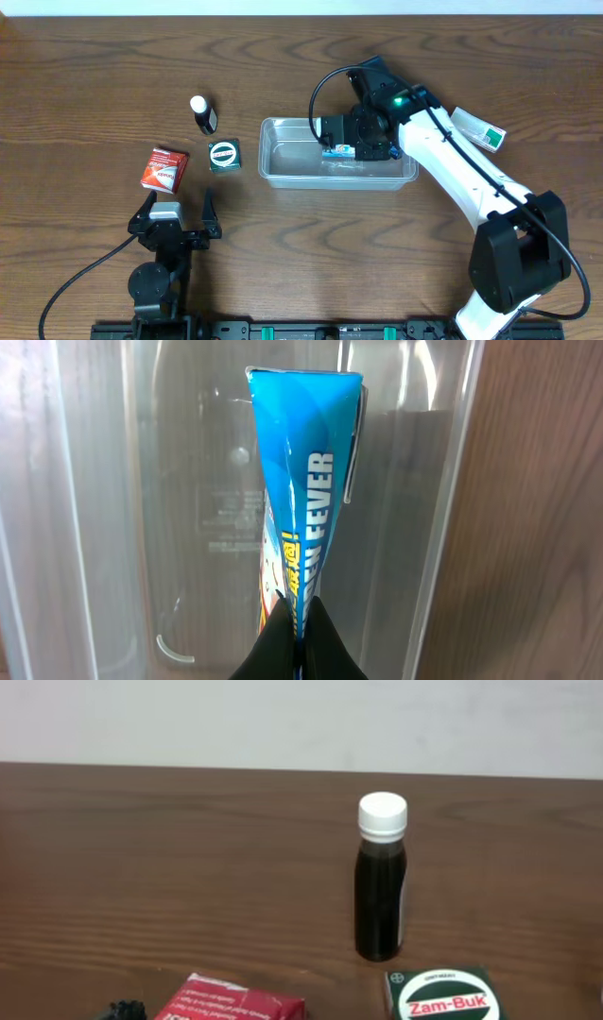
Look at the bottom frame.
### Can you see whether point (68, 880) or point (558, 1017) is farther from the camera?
point (68, 880)

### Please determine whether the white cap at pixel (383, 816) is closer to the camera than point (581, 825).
yes

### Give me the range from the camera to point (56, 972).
360 mm

